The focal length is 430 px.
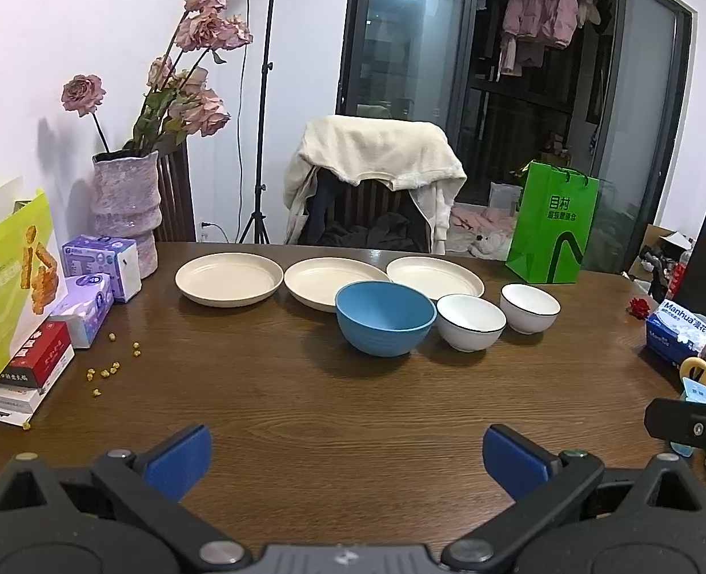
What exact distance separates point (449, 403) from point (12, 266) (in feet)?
1.985

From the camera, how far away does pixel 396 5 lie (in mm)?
1929

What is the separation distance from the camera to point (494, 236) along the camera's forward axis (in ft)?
10.350

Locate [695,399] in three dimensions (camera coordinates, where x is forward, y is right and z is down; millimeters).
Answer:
(487, 533, 160)

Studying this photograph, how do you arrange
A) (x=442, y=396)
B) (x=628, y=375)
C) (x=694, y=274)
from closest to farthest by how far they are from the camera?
(x=442, y=396)
(x=628, y=375)
(x=694, y=274)

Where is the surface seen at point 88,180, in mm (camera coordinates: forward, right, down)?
(732, -534, -228)

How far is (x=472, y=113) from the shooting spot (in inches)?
147.39

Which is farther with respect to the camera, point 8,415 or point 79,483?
point 8,415

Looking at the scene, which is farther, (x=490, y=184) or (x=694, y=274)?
(x=490, y=184)

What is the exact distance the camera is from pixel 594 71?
3.365m

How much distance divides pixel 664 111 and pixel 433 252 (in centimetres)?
217.9

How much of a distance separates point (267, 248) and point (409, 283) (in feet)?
1.092

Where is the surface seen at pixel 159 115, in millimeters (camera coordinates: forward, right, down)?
(627, -321, -294)

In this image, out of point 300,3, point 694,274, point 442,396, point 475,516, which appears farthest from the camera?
point 300,3

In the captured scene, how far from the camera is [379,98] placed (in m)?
2.175

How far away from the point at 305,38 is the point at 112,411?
6.251 feet

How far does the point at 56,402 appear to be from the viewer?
0.449 m

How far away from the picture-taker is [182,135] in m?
0.645

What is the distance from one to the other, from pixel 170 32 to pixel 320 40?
97.6 centimetres

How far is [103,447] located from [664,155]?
10.943 ft

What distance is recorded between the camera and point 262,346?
0.618 metres

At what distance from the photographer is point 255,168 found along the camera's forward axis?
1.924 meters
